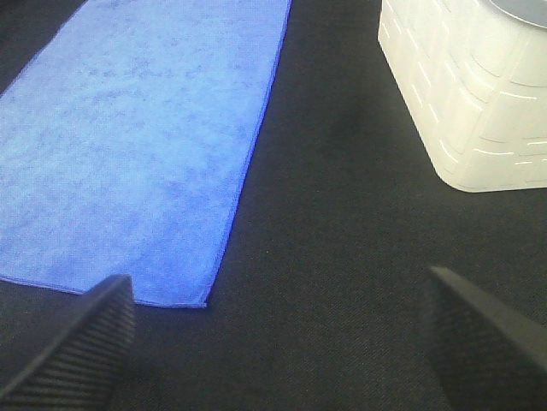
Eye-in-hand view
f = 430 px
Operator: How far is pixel (499, 231) from me, looking through this camera?
Robot: About 41.1cm.
Operator: How far would I have to move to get from pixel (499, 231) to pixel (493, 308) in a straight line?
Robot: About 36.1cm.
Operator: Give the depth of pixel (493, 308) relative to the camera.
Robot: About 9.3cm.
Operator: Please report the distance between the lens and pixel (33, 83).
Robot: About 53.4cm.
Operator: Which is the more faraway one, pixel (68, 94) or pixel (356, 240)?
Robot: Pixel (68, 94).
